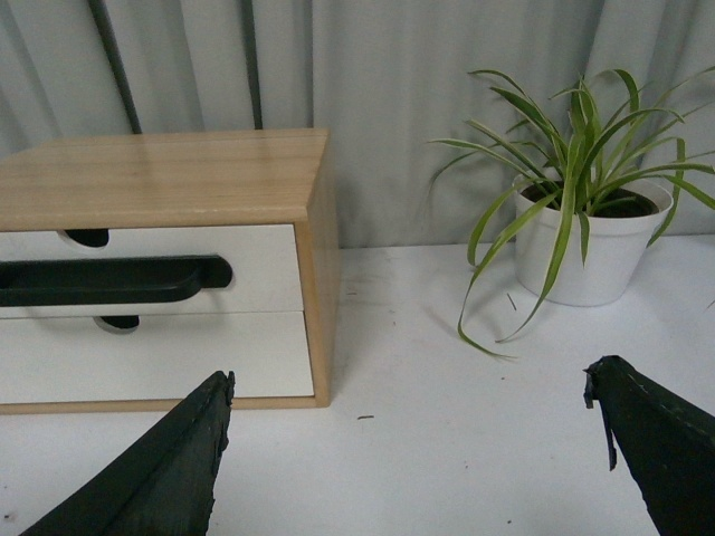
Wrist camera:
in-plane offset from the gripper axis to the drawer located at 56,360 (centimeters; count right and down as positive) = [-27.7, 19.4]
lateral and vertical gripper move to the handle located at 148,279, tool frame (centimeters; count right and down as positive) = [-16.2, 9.6]
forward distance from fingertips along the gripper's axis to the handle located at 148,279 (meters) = 0.201
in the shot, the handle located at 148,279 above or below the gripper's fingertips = above
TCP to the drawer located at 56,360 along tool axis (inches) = 8.8
